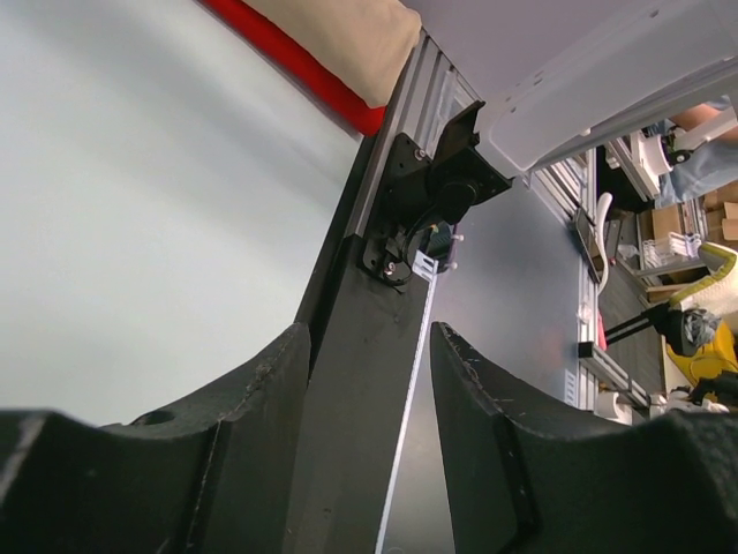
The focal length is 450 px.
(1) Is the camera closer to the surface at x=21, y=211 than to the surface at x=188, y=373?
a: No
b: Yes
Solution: b
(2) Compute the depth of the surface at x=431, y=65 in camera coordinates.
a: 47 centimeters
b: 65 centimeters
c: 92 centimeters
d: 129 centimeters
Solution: b
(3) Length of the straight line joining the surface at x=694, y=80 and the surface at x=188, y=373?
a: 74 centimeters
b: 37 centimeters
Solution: a
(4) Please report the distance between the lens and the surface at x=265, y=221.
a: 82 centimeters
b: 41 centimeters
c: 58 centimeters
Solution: b
